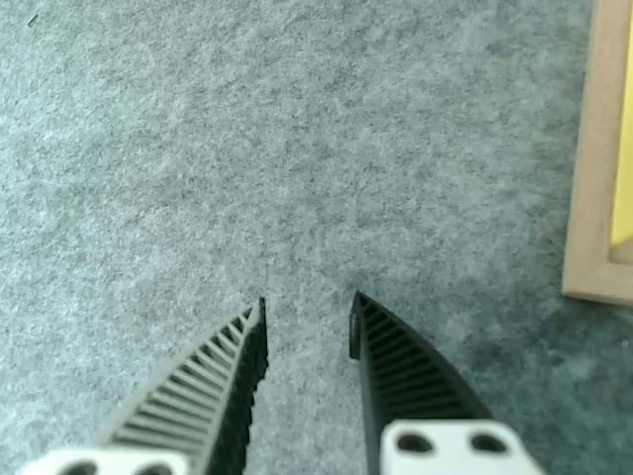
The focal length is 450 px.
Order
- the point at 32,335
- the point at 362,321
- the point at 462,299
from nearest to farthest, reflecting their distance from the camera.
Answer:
the point at 362,321 → the point at 462,299 → the point at 32,335

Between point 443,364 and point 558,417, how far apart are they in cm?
5.4

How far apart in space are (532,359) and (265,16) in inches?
6.94

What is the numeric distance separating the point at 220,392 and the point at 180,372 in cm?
1.2

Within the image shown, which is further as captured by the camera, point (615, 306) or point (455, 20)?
point (455, 20)

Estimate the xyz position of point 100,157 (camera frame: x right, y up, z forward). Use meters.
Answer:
(-0.102, 0.039, 0.214)

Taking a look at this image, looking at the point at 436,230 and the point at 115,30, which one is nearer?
the point at 436,230

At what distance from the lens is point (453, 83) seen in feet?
0.54

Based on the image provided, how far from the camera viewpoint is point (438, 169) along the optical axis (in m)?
0.16

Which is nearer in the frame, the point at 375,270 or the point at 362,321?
the point at 362,321

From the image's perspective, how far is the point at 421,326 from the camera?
0.14m

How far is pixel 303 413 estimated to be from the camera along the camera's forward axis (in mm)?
151

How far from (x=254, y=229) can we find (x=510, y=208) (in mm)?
93

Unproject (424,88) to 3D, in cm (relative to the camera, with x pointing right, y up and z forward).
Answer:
(4.1, 5.7, 16.7)

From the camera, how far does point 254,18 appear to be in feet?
0.67

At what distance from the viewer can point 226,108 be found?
0.20 m

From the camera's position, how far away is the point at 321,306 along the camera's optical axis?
0.16 metres

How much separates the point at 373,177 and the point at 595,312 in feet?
0.27

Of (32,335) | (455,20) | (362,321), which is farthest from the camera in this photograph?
(32,335)

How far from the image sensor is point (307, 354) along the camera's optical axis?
0.510 ft

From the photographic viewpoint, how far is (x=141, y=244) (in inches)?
7.56

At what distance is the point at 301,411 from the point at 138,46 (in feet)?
0.63

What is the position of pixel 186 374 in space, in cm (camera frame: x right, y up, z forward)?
(-2.8, -2.9, 9.7)
